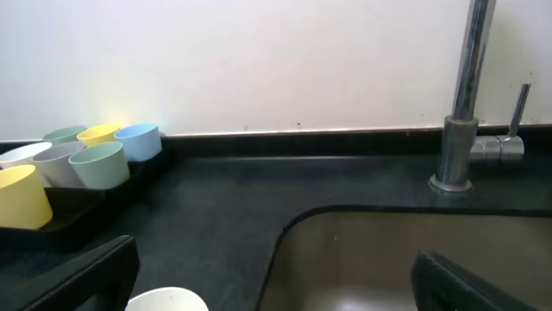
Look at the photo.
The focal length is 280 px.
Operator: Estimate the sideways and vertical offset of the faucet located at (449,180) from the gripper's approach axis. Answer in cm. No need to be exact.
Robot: Right: 23 cm, down: 13 cm
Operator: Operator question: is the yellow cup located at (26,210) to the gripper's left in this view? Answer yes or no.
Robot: Yes
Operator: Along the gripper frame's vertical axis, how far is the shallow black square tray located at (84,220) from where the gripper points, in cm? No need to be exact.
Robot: Down: 17 cm
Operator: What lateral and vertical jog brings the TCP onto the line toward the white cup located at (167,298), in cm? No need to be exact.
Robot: Left: 7 cm, down: 9 cm
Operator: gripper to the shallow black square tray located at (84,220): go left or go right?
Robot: Left
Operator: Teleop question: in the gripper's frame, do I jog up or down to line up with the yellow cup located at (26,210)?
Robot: Down
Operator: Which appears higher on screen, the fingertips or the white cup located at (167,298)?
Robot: The fingertips
